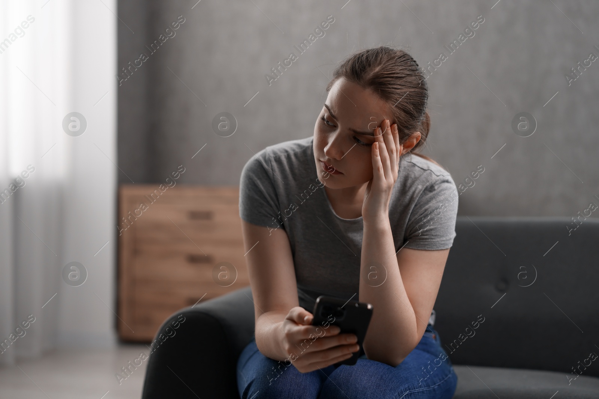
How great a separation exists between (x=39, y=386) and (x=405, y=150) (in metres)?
1.78

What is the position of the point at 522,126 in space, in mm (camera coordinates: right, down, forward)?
(1192, -390, 2602)

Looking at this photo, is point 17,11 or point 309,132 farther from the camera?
point 309,132

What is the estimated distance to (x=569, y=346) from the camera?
1235 millimetres

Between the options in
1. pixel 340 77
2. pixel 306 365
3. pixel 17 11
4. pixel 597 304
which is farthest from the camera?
pixel 17 11

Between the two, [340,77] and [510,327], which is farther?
[510,327]

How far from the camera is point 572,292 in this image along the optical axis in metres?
1.26

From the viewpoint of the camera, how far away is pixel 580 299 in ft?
4.10

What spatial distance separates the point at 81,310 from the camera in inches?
101

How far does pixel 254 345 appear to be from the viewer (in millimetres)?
1060

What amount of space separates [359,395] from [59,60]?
2.28 meters

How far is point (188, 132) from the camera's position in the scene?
2.97 metres

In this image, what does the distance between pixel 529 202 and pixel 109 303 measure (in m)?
2.30

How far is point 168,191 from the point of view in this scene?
8.07 ft

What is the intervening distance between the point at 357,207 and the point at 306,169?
0.15m

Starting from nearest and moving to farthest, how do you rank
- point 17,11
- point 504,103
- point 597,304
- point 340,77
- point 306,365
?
point 306,365 < point 340,77 < point 597,304 < point 17,11 < point 504,103

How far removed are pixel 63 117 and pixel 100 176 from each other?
0.34 metres

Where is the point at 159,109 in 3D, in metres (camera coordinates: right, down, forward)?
(-0.86, -0.55, 2.98)

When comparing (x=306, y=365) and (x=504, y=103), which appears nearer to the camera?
(x=306, y=365)

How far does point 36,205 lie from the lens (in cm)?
230

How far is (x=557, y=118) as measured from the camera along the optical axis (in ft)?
8.45

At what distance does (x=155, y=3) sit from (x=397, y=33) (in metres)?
1.45

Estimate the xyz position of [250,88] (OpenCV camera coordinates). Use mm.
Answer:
(-292, -661, 2889)
